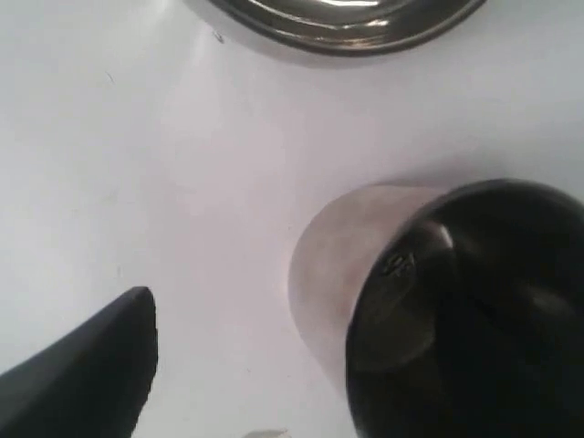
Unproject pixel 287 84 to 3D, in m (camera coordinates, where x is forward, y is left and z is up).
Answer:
(0.178, 0.001, 0.045)

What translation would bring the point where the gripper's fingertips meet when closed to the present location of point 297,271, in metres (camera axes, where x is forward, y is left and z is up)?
(0.048, -0.001, 0.005)

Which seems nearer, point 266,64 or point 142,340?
point 142,340

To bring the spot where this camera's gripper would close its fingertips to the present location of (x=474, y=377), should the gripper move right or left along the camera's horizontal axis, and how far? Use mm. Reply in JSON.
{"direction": "right", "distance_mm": 38}

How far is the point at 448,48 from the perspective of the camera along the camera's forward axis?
193 mm

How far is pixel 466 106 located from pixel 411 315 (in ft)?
0.301

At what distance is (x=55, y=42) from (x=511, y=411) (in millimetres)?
173

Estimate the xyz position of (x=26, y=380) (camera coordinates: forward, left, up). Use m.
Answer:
(0.074, 0.043, -0.030)

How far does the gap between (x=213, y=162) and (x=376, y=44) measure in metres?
0.081

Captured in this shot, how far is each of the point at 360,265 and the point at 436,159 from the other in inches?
3.32

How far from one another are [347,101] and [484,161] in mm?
66

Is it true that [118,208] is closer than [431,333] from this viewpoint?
Yes

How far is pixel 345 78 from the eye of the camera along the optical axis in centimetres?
18.3

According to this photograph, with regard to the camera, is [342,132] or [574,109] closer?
[342,132]

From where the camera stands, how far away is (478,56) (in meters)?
0.196

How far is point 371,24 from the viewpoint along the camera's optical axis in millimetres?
182

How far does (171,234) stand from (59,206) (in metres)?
0.039

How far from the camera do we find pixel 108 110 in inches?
6.44

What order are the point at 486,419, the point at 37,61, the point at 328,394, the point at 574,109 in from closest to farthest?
the point at 486,419
the point at 37,61
the point at 328,394
the point at 574,109

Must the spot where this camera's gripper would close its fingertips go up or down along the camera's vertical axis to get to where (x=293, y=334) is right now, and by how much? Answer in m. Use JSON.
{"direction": "down", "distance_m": 0.021}

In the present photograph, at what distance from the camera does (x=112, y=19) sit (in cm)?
16.4

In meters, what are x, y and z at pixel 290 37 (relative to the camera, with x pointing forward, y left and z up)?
(0.176, 0.000, 0.063)

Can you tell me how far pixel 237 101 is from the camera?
0.569ft

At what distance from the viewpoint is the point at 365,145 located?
0.605 feet

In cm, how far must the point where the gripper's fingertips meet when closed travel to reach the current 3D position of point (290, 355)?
6.4

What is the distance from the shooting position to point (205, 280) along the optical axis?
0.170 meters

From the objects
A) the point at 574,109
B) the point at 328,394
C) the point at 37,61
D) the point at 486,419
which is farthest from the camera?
the point at 574,109
